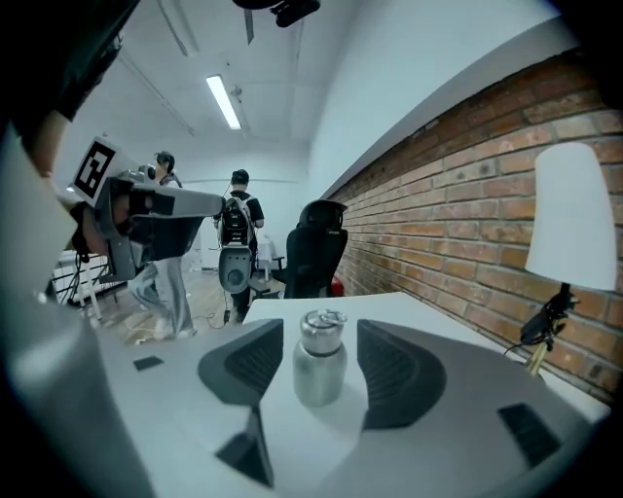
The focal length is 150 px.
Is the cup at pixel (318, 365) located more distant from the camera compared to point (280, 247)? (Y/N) N
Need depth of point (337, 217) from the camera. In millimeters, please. 845 millimeters
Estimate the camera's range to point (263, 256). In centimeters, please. 302.7 centimeters
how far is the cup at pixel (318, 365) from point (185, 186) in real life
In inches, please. 191.8 inches
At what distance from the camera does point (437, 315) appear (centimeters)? 37.6 centimeters
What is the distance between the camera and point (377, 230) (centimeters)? 85.1 centimeters
